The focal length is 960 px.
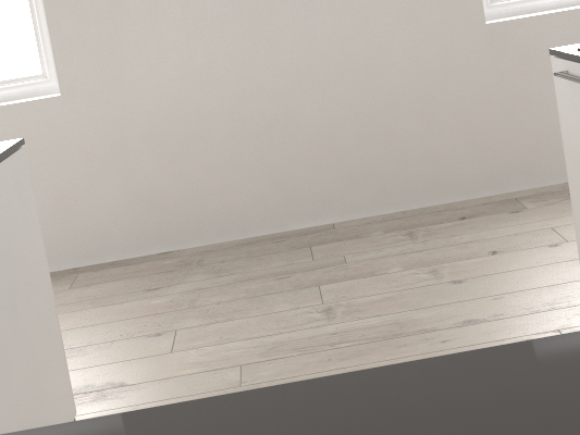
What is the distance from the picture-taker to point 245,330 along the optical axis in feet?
11.5

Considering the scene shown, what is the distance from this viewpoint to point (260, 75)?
4530 mm

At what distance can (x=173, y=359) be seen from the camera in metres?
3.34

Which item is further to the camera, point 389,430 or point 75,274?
point 75,274

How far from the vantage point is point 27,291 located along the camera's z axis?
2457 millimetres

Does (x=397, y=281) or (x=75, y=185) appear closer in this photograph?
(x=397, y=281)

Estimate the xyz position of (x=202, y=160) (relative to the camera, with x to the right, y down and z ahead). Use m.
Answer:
(-0.42, -0.27, 4.62)

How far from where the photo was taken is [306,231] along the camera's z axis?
4.63 meters

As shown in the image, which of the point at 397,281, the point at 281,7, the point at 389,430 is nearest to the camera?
the point at 389,430

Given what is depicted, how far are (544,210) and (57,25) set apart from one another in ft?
7.82

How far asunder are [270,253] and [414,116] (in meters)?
0.97

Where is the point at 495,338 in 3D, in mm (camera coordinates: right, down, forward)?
(633, 367, 3051)

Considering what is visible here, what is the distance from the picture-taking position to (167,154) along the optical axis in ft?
15.1

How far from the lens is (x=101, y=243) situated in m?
4.69

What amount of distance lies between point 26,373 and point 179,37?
7.98 feet

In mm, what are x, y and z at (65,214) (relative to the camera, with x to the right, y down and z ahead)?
(-1071, -16, 4655)

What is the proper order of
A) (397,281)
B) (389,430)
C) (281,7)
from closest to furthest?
(389,430)
(397,281)
(281,7)

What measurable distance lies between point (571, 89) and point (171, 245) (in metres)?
2.62

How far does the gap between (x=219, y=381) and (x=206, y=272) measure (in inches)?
46.9

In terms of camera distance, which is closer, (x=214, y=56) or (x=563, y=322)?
(x=563, y=322)

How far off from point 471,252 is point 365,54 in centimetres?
116

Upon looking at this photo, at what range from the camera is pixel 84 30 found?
4.45 m

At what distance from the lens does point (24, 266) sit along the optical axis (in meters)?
2.46
